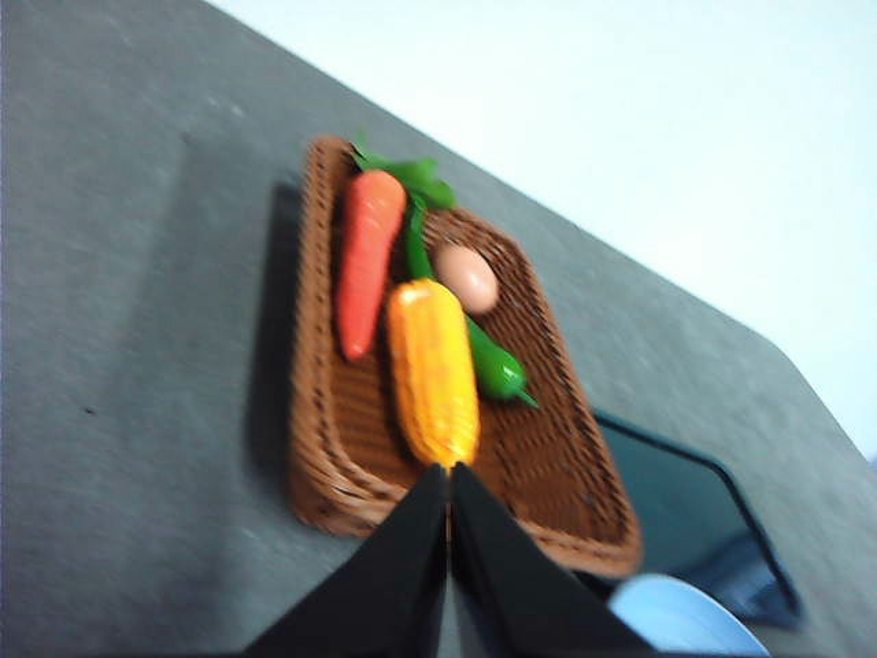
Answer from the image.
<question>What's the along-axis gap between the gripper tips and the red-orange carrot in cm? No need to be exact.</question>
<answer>27cm from the fingertips.</answer>
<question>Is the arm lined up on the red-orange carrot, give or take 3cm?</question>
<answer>No</answer>
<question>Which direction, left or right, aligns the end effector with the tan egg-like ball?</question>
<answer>From what I can see, right.</answer>
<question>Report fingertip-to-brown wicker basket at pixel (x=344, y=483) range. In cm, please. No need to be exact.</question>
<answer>It measures 12cm.</answer>
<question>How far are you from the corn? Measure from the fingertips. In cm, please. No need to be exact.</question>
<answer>21cm in a straight line.</answer>
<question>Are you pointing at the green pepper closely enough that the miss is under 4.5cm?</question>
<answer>No</answer>
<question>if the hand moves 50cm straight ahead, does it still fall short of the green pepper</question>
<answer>No</answer>
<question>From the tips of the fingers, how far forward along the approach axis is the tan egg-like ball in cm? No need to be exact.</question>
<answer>Around 33cm forward.</answer>
